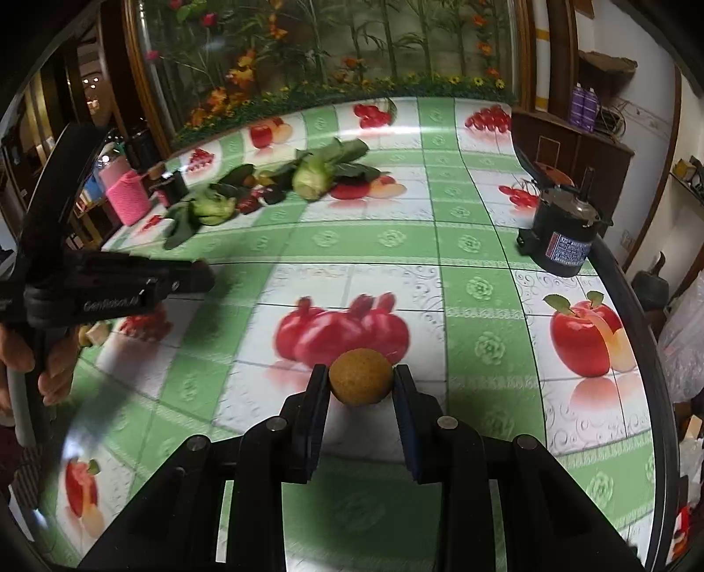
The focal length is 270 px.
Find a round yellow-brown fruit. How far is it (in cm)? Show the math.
Location: (360, 376)
Endpoints: (330, 380), (392, 373)
Span in pixels = √((392 − 330)² + (380 − 373)²) = 62 px
Actual span ≈ 2.6 cm
Depth = focal length × actual span ÷ span in pixels = 270 × 2.6 ÷ 62 = 11.3 cm
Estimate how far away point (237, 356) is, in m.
0.168
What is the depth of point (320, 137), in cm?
39.9
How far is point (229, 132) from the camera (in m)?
0.985
